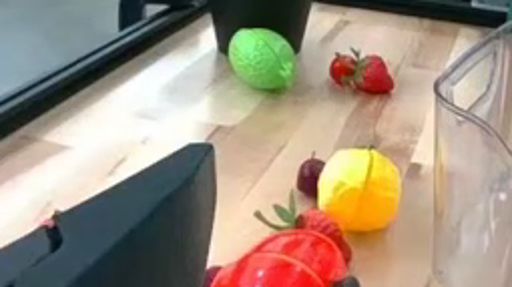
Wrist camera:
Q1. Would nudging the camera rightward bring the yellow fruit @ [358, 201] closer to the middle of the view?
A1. yes

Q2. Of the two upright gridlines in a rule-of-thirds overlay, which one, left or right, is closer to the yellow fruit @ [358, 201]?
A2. right

